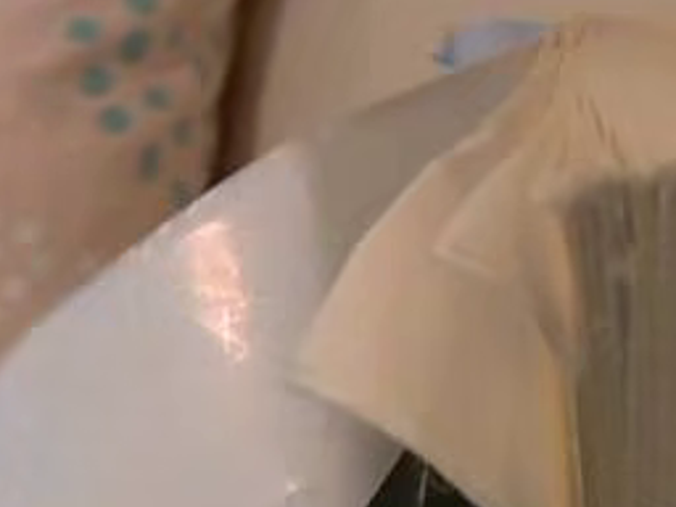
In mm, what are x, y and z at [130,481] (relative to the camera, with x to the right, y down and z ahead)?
(-20, 23, 113)

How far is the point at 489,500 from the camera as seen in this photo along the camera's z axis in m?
0.064

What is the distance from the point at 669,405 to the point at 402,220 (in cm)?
2.5

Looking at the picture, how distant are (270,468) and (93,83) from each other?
361mm

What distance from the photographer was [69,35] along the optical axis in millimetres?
446

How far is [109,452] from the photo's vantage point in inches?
4.55

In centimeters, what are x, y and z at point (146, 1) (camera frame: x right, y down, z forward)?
(-7.6, -10.3, 46.3)

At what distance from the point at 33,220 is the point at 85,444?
31.3cm

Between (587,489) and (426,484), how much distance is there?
0.015 meters

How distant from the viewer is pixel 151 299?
115 millimetres

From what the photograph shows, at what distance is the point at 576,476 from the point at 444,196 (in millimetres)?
22

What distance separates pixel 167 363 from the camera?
113 mm

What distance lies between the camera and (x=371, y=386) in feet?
0.233

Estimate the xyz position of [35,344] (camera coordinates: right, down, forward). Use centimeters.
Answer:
(-3.2, 1.0, 12.5)

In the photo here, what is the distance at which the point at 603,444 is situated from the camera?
0.063 m

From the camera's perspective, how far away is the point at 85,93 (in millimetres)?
441

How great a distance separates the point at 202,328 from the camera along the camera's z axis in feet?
0.364
